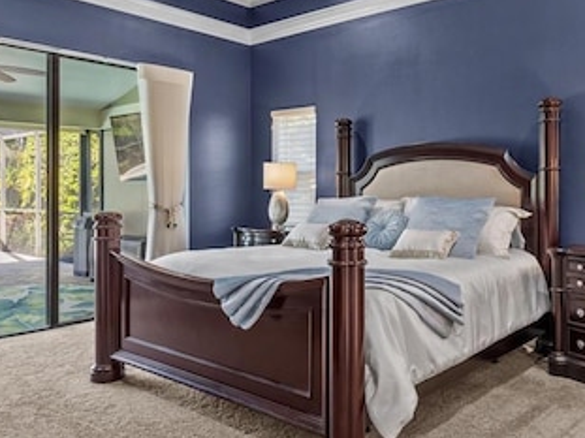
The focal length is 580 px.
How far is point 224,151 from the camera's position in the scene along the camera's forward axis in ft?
20.8

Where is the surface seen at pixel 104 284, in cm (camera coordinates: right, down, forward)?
(-112, 39, 377)

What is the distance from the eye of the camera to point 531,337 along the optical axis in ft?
12.9

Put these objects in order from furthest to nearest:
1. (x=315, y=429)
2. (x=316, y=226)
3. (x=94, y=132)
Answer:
1. (x=94, y=132)
2. (x=316, y=226)
3. (x=315, y=429)

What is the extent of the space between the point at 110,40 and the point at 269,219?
89.5 inches

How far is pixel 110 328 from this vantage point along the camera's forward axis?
379 centimetres

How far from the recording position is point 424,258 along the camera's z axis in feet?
12.0

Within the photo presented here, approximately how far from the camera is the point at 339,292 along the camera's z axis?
239 cm

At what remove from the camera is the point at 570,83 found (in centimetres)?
393

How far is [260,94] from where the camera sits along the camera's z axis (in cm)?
642

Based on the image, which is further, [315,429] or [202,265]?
[202,265]

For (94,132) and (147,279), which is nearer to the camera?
(147,279)

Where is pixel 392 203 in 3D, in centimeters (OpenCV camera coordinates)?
(80, -13, 455)

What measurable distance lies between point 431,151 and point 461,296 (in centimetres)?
200

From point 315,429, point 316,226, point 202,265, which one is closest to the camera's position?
point 315,429

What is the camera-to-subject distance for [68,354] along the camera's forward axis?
444 cm

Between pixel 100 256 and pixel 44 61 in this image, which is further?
pixel 44 61

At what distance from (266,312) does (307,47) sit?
12.4ft

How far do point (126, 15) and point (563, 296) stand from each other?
4460mm

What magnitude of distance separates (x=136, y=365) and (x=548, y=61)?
3455mm

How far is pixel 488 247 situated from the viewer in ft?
12.6

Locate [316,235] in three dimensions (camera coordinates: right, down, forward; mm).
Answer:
(199, 117, 4364)

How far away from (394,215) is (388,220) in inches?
2.7
